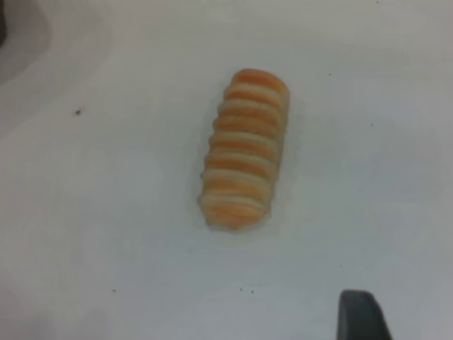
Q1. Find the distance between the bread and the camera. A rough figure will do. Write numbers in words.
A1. Forty-one centimetres

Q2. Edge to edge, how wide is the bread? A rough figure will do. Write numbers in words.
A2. Six centimetres

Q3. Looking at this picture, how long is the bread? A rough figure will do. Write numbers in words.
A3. Fourteen centimetres

